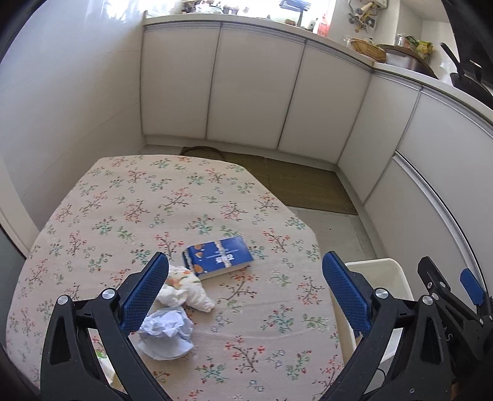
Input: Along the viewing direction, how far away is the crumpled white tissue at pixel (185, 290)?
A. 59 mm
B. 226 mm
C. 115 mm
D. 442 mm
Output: B
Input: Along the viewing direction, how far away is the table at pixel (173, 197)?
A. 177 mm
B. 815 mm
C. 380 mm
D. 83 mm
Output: C
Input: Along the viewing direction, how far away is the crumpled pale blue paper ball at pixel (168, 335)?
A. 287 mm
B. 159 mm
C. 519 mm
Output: B
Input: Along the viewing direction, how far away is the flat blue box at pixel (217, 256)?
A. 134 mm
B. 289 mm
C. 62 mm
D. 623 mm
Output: B
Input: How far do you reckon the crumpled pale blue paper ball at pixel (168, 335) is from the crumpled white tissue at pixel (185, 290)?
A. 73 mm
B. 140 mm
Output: A
